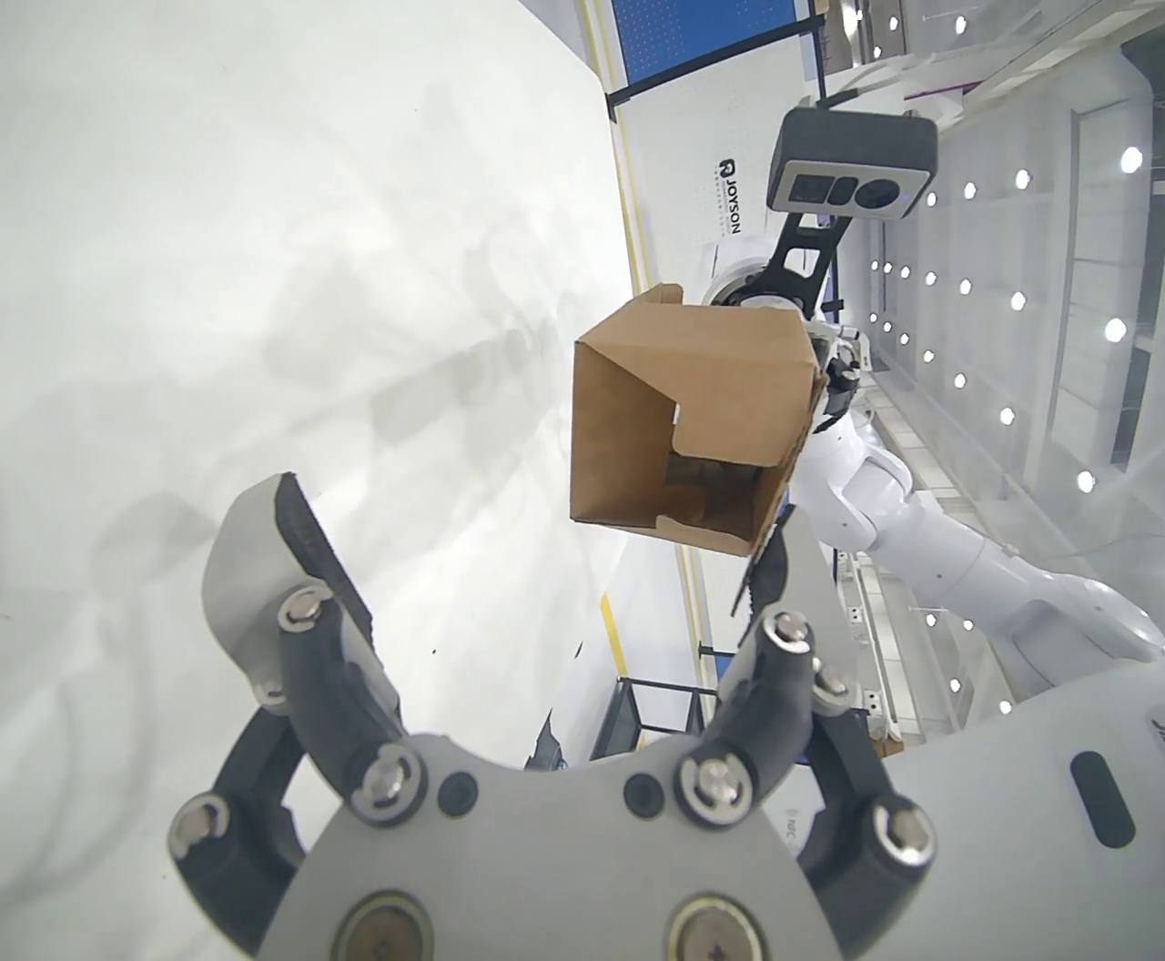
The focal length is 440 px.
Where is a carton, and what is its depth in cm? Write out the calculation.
Location: (692, 390)
Edges: (573, 392), (804, 441)
Size in pixels = sqrt((804 - 573)^2 + (441 - 392)^2) = 236 px
Physical size ≈ 8.1 cm
Depth = focal length * physical size / size in pixels = 440 * 8.1 / 236 = 15.1 cm
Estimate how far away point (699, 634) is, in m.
3.797
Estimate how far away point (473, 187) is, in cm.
30.1
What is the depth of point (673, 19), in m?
2.164
